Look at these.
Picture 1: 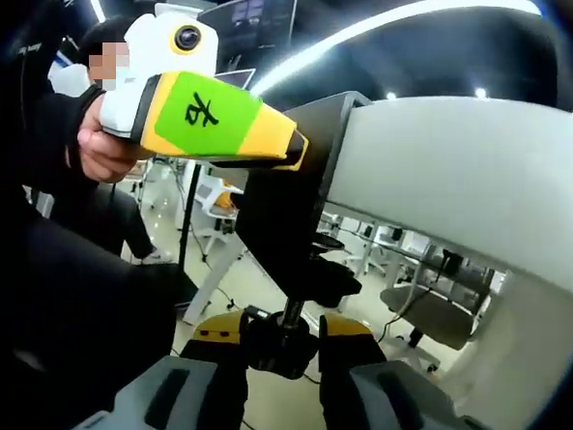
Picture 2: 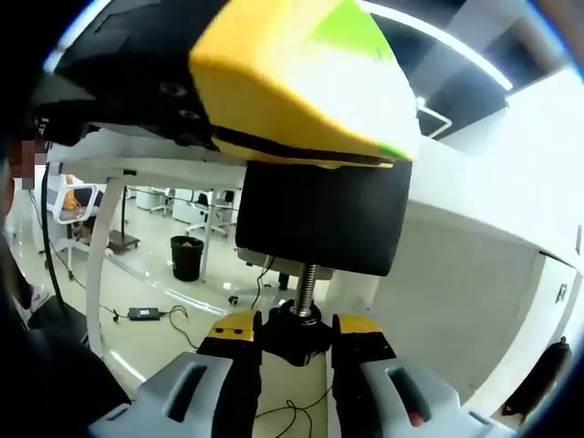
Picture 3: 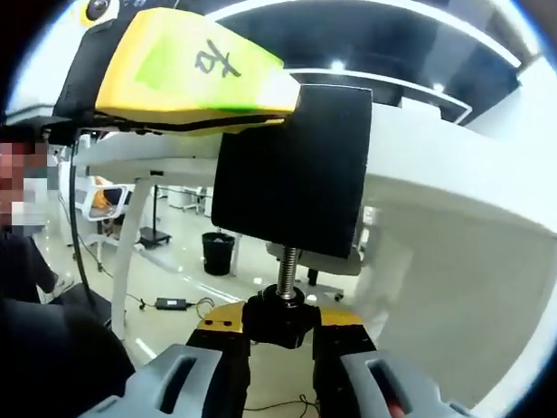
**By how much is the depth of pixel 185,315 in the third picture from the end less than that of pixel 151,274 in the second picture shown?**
302 millimetres.

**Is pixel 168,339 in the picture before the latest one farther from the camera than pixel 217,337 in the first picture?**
Yep.

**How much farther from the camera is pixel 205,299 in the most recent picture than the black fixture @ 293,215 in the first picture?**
961 millimetres.

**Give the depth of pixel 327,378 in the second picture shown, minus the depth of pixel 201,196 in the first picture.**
-851 millimetres.

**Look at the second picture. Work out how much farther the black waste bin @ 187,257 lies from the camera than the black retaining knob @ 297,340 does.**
1108 millimetres.

